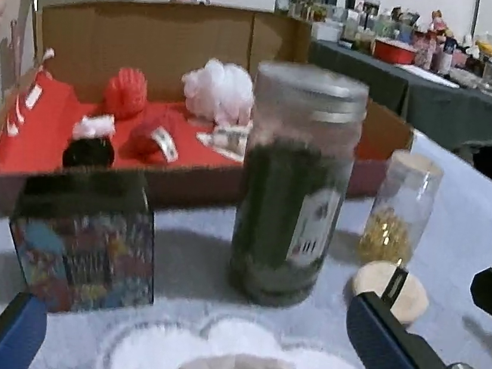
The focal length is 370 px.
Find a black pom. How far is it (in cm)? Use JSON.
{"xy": [90, 152], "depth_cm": 28.1}
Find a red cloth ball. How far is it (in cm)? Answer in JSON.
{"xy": [126, 93], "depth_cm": 40.0}
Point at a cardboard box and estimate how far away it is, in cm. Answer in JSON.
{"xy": [96, 39], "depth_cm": 43.1}
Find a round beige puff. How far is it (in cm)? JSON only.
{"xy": [374, 276], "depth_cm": 20.9}
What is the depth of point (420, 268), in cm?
23.5
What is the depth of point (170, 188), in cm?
26.1
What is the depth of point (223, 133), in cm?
37.7
